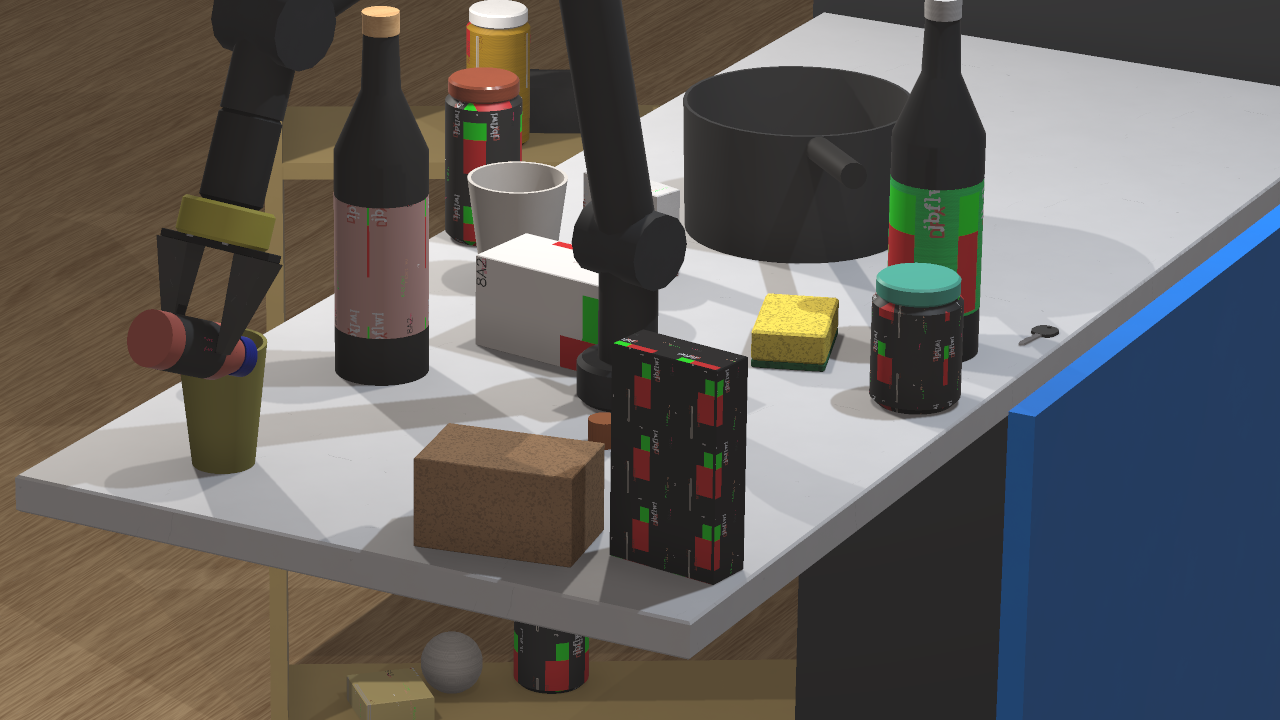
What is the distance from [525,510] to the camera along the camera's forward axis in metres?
3.993

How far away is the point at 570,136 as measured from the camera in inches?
220.57

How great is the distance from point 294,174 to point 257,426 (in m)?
1.367

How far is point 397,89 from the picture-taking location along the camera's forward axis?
4.290m

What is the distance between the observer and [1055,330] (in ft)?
14.699

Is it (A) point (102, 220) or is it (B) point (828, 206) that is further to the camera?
(A) point (102, 220)

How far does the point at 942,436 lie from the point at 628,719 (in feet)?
5.147

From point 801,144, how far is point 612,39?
1.492 feet

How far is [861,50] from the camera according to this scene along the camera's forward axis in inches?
205.31

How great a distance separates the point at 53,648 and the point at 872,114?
1.580 meters

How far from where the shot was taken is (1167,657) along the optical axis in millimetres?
4031

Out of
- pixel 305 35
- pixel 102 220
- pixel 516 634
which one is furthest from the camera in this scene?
pixel 102 220

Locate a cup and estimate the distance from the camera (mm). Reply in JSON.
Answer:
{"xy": [225, 416], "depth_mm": 4141}

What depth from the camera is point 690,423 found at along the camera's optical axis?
393.9 cm

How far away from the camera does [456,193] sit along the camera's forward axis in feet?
15.265

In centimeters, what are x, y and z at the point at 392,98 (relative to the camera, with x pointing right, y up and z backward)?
(-19.5, 20.6, -428.7)

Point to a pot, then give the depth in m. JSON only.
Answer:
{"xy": [790, 163], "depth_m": 4.602}

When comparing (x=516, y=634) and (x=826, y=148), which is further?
(x=516, y=634)

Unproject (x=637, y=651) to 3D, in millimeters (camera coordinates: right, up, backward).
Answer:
(-3, -322, -5996)
